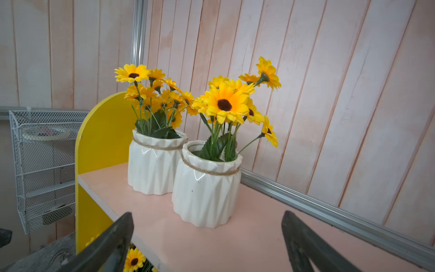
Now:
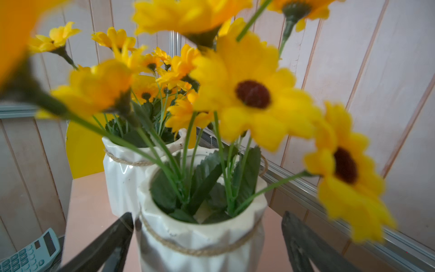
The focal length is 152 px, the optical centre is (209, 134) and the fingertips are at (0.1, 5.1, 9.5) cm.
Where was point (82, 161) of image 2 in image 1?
[90, 158]
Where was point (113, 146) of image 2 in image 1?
[148, 137]
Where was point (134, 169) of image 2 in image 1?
[163, 153]
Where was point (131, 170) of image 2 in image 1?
[161, 153]
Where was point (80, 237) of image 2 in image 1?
[119, 205]
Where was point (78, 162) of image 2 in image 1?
[86, 160]
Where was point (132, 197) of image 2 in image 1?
[160, 174]
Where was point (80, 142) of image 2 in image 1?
[90, 144]
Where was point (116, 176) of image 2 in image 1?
[149, 159]
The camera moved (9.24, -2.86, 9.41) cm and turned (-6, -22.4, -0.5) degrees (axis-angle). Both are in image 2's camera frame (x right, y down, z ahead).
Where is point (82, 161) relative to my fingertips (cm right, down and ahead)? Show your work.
In image 1: (90, 158)
Lens distortion: small
Corrected for the turn = (90, 158) rotated by (6, 22.4, 0.5) degrees = (167, 138)
Disparity in x = 167 − 82 = 85 px
Pixels from centre = 167 − 209 = -42 px
Depth = (focal length × move right − pixels from centre × move ahead) ÷ disparity = (152 × 9.24 − (-42) × 9.41) ÷ 85 = (1404.48 − (-395.22)) ÷ 85 = 1799.7 ÷ 85 = 21.2 cm
Right of the camera ≈ -17.6 cm
Down from the camera ≈ 3.6 cm
Offset = (right, down, depth) − fingertips = (-17.6, 3.6, 21.2) − (0.1, 5.1, 9.5) = (-17.7, -1.5, 11.7) cm
Would the fingertips close on that exact spot? no
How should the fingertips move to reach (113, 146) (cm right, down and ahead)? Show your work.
In image 1: (148, 137)
Lens distortion: small
Corrected for the turn = (148, 137) rotated by (6, 22.4, 0.5) degrees = (210, 121)
Disparity in x = 210 − 113 = 97 px
Pixels from centre = 210 − 209 = 1 px
Depth = (focal length × move right − pixels from centre × move ahead) ÷ disparity = (152 × 9.24 − 1 × 9.41) ÷ 97 = (1404.48 − 9.41) ÷ 97 = 1395.07 ÷ 97 = 14.4 cm
Right of the camera = (x − centre x) × depth ÷ focal length = (113 − 209) × 14.4 ÷ 152 = -9.1 cm
Down from the camera = (y − centre y) × depth ÷ focal length = (146 − 134) × 14.4 ÷ 152 = 1.1 cm
Offset = (right, down, depth) − fingertips = (-9.1, 1.1, 14.4) − (0.1, 5.1, 9.5) = (-9.2, -4.0, 4.9) cm
Would the fingertips close on that exact spot? no
